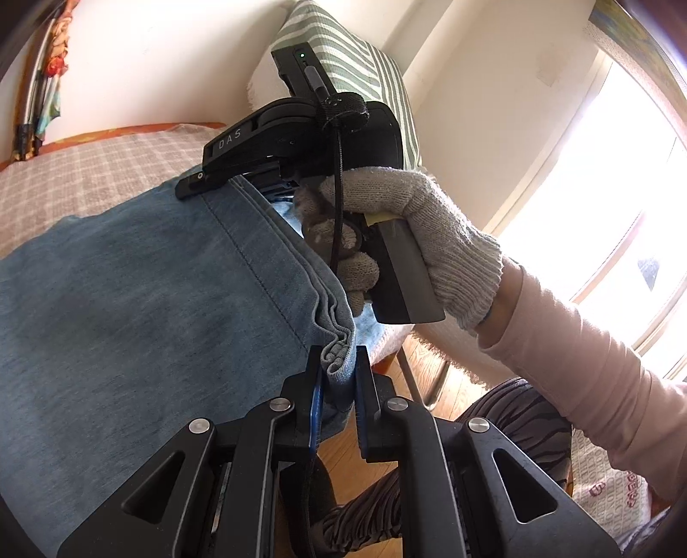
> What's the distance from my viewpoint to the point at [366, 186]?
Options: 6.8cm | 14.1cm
14.1cm
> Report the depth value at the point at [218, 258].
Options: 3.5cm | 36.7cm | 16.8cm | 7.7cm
16.8cm
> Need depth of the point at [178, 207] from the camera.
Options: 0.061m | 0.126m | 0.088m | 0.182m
0.182m
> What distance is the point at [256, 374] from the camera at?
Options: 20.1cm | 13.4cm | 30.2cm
13.4cm
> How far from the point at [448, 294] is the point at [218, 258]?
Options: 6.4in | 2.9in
6.4in
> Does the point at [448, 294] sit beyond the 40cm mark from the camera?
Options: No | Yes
No
